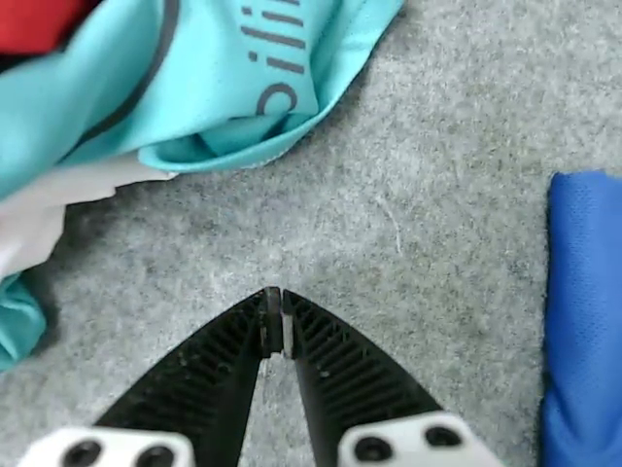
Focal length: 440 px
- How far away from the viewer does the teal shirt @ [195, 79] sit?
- 10.8 centimeters.
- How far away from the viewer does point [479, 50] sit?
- 16.8 centimeters.
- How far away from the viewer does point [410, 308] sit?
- 15.9 centimeters.
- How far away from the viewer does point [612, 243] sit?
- 14.9 centimeters.
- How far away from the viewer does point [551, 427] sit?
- 15.0 centimeters.
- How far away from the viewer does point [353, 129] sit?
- 16.2 centimeters.
